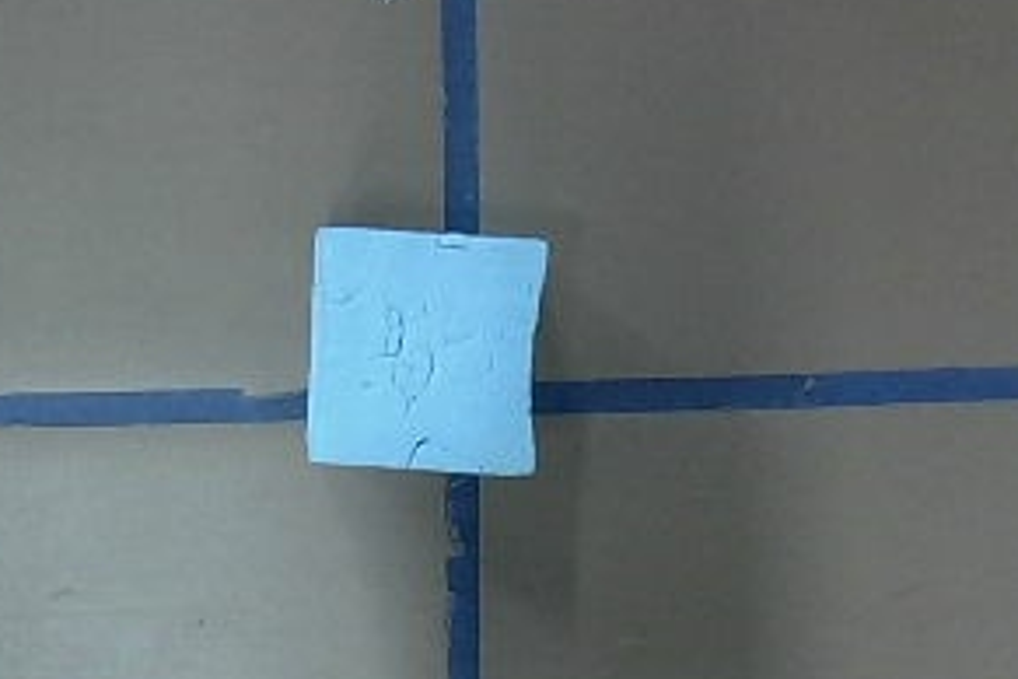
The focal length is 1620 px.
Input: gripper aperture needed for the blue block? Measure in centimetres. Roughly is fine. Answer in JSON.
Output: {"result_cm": 5}
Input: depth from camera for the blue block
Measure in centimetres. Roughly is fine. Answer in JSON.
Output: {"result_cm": 41}
